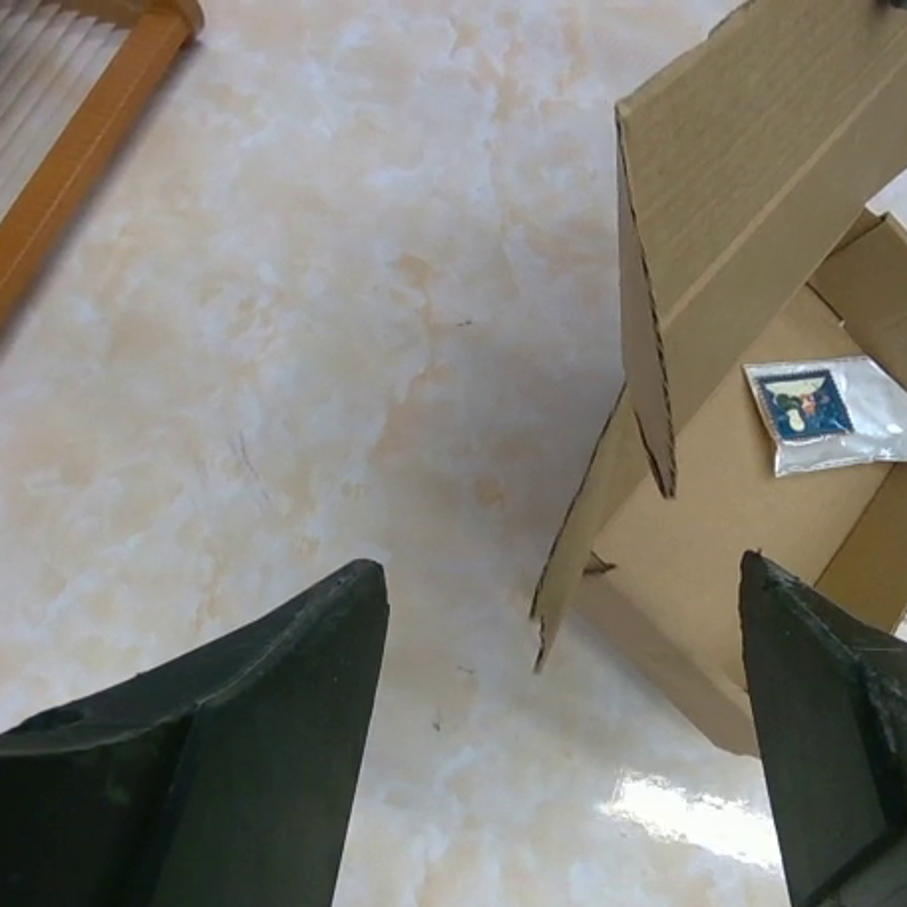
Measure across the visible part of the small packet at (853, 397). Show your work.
True size ≈ 4.6 cm
Endpoints: (849, 358), (862, 462)
Size in pixels = √((862 − 849)² + (462 − 358)²) = 105 px
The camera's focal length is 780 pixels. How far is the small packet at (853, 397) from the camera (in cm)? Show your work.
Distance from the camera = focal length × true size / size in pixels = 780 × 4.6 / 105 = 34.2 cm
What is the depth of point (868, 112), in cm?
18.3
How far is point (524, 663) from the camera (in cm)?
31.0
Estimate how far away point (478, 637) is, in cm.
31.2
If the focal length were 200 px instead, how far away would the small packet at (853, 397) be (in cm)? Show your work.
Distance from the camera = focal length × true size / size in pixels = 200 × 4.6 / 105 = 8.8 cm
